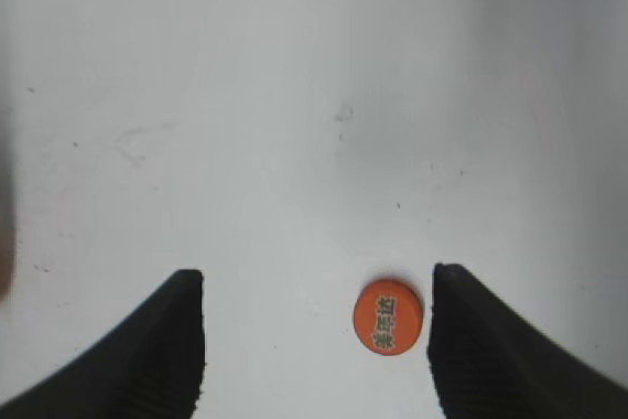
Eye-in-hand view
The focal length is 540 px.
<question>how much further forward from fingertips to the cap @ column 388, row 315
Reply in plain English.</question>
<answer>Looking down the gripper's axis, the fingertips are behind the cap @ column 388, row 315 by 9.1 centimetres.</answer>
